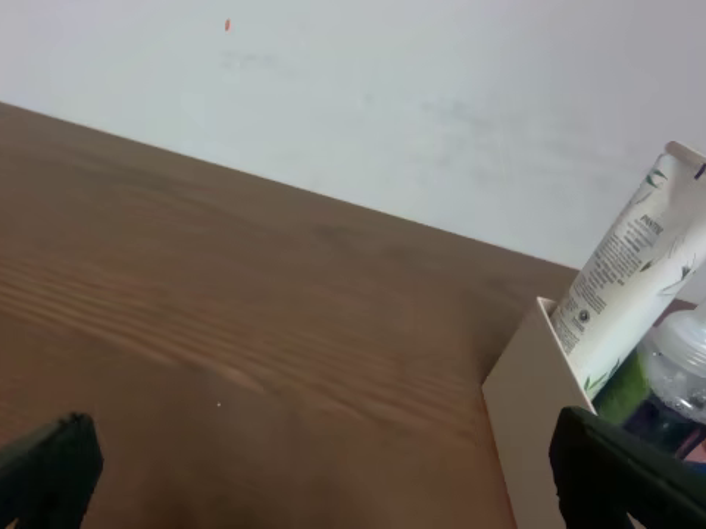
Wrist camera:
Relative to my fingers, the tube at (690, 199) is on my right.
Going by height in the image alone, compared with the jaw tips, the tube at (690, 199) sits higher.
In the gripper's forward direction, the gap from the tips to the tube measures 16.8 cm.
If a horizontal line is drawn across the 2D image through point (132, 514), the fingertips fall above it.
